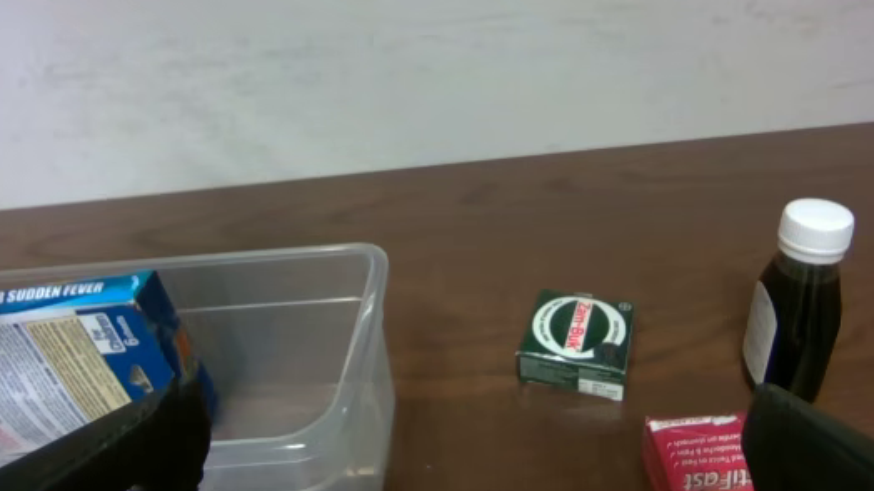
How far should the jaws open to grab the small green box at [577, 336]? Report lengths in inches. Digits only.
2.3

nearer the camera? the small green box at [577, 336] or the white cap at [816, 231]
white cap

